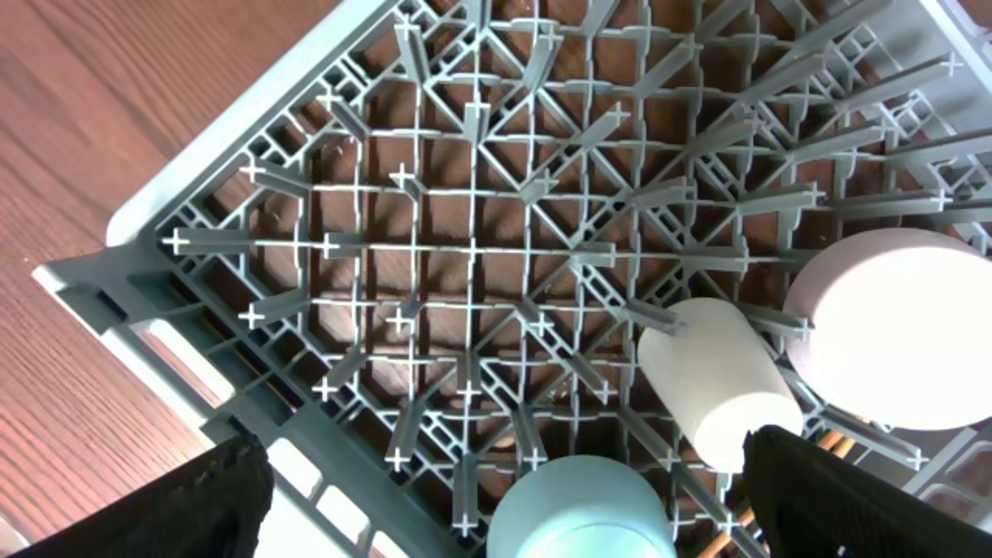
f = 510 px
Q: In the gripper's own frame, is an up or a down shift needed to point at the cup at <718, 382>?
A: Down
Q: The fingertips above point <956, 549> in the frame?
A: Yes
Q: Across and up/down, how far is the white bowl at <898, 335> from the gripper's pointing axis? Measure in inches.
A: 8.5 in to the right and 2.9 in down
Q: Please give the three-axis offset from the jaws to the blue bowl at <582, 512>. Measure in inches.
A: 1.8 in to the right, 6.5 in down and 4.8 in forward
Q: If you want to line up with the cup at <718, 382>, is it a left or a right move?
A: Right
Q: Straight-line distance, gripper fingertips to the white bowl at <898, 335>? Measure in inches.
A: 11.0 in
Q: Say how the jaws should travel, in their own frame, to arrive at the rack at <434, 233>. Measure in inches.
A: 1.8 in to the left, 2.0 in down and 10.0 in forward
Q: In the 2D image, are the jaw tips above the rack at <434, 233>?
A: No
